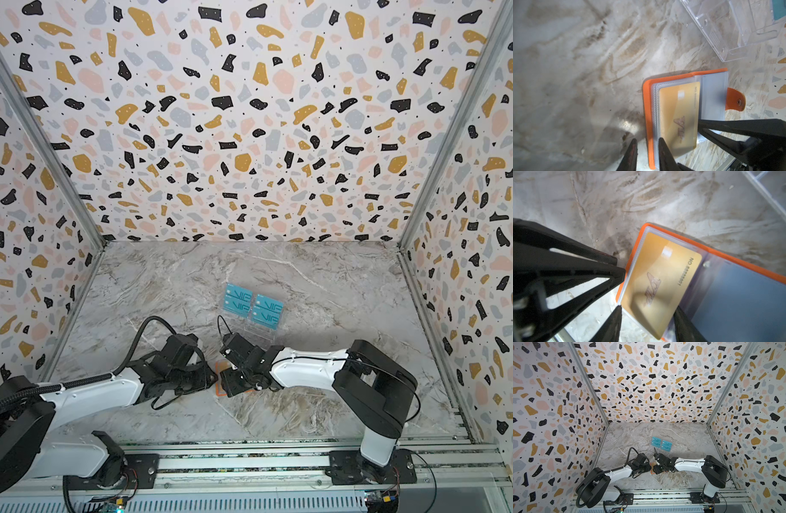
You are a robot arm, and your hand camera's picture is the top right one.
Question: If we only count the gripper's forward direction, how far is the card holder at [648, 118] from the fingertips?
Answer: Looks like 0.014 m.

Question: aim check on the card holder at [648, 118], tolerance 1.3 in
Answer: Yes.

